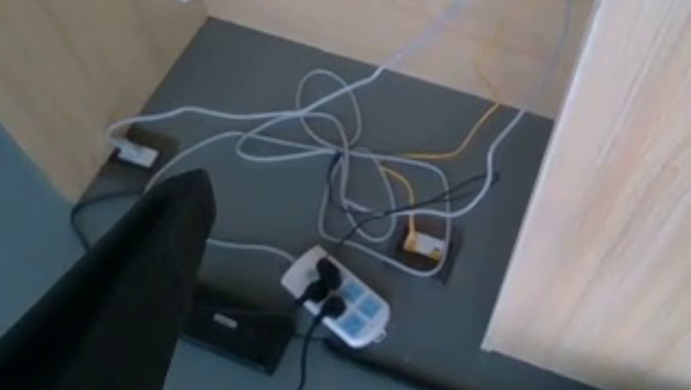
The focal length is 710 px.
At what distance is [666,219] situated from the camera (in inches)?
22.73

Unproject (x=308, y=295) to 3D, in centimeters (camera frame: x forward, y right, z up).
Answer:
(103.3, -4.8, -14.3)

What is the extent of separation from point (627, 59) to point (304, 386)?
693 millimetres

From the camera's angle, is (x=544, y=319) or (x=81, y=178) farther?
(x=81, y=178)

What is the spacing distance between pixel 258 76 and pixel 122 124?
0.226 meters

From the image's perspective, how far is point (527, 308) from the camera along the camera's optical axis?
0.814 metres

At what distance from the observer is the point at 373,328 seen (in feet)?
3.332

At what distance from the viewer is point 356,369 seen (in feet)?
3.308

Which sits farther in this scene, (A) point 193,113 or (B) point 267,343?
(A) point 193,113

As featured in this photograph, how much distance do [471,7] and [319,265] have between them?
0.432m

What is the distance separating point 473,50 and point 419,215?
270 millimetres

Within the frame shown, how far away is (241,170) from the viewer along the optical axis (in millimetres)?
1155

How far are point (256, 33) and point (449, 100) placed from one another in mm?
353

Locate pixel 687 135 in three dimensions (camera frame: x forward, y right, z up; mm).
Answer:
(490, 245, 43)

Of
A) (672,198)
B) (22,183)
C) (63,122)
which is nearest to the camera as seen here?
(672,198)

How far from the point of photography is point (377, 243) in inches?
42.81

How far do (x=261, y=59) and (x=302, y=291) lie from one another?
0.429 meters

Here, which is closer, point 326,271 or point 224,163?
point 326,271

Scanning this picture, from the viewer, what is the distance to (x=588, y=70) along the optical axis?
0.478 m

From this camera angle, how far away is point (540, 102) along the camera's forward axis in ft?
3.746

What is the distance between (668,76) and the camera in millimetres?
454

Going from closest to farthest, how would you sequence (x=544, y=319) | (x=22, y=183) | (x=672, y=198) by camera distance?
(x=672, y=198)
(x=544, y=319)
(x=22, y=183)

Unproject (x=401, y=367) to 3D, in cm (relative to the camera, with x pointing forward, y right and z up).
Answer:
(100.2, 8.2, -24.1)
